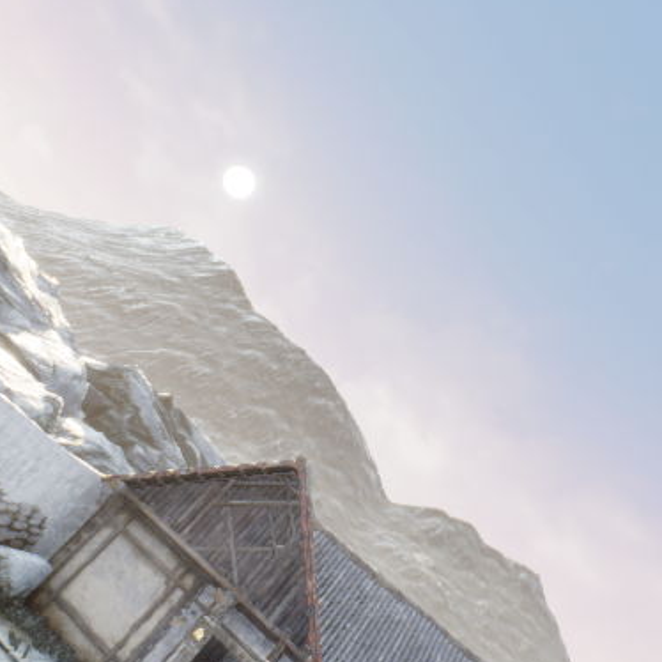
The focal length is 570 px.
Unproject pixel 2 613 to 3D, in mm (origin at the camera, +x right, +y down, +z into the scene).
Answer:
(-6398, 5605, 11598)

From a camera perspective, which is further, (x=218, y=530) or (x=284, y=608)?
(x=218, y=530)

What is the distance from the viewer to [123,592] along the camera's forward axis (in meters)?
12.4

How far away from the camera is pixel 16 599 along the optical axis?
12134mm

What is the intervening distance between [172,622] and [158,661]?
1.32 m

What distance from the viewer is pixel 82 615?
12.2 metres

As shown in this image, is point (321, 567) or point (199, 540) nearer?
point (199, 540)

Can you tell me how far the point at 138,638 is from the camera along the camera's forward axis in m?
12.0

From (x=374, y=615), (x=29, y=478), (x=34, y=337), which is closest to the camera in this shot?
(x=29, y=478)

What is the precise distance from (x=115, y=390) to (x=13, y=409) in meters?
22.4

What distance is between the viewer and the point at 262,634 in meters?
12.0

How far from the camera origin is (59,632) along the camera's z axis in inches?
473

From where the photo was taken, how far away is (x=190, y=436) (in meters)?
33.9

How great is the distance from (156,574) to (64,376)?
13.7 metres

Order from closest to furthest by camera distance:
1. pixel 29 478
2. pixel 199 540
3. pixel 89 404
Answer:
pixel 29 478 < pixel 199 540 < pixel 89 404

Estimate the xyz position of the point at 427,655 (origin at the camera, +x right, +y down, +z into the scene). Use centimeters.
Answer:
(303, 1007, 1696)

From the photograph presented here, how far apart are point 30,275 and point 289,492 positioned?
67.9 ft

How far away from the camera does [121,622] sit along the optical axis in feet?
39.8

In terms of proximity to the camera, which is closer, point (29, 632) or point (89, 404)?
point (29, 632)

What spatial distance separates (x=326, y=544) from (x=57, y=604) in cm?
892

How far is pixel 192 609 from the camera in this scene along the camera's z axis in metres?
12.2

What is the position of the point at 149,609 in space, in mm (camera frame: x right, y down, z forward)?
(-3787, 5958, 12218)

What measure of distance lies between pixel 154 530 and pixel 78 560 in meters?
1.65
